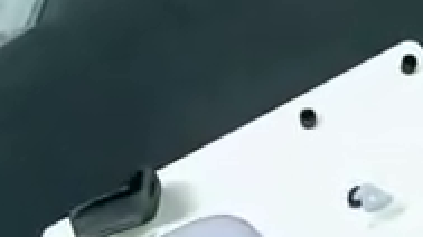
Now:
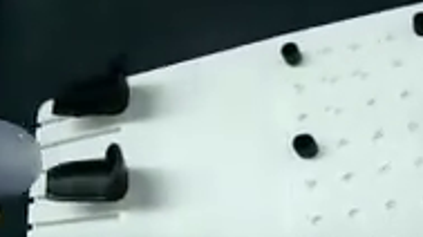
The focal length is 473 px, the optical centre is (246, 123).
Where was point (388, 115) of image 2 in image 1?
[411, 149]
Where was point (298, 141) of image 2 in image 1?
[351, 194]
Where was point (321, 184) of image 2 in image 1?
[381, 224]
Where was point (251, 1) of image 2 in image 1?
[240, 74]
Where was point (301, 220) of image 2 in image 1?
out of view
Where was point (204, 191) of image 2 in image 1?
out of view
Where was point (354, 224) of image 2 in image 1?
out of view
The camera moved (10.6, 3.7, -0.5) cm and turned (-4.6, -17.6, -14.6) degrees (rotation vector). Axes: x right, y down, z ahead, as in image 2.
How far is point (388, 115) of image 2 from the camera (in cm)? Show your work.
Match in image 1: (411, 149)
Lens distortion: too large to triangulate
Estimated depth ≈ 25.1 cm
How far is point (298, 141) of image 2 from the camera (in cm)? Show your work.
Match in image 1: (351, 194)
Lens distortion: small
With the camera's turn undone = (351, 194) rotated by (4.6, 17.6, 14.6) degrees = (496, 208)
Shift in x = 496 - 298 = 198 px
Pixels from centre = 496 - 246 = 250 px
Depth = (focal length · move right - pixels from centre · move ahead) / shift = (473 · 10.6 - 250 · (-0.5)) / 198 = (5013.8 - (-125)) / 198 = 5138.8 / 198 = 26.0 cm
